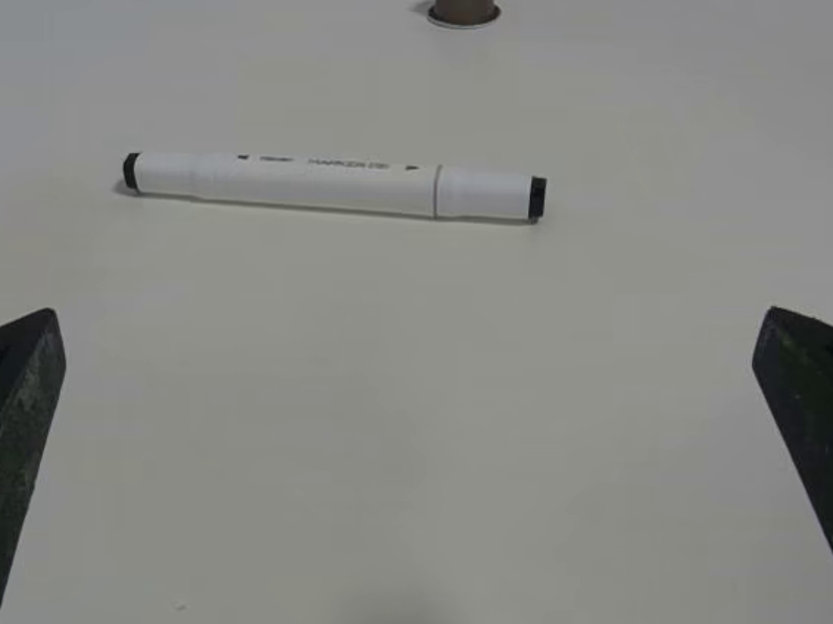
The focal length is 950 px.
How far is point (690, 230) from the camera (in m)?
0.352
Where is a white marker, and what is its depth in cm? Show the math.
Position in the image: (331, 186)
Edge pixels: (122, 171), (545, 199)
Size in the image = √((545 - 122)² + (199 - 171)²) = 424 px
True size ≈ 17.2 cm
Depth = focal length · true size / size in the image = 950 · 17.2 / 424 = 38.5 cm
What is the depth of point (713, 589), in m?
0.244
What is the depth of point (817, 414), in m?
0.116
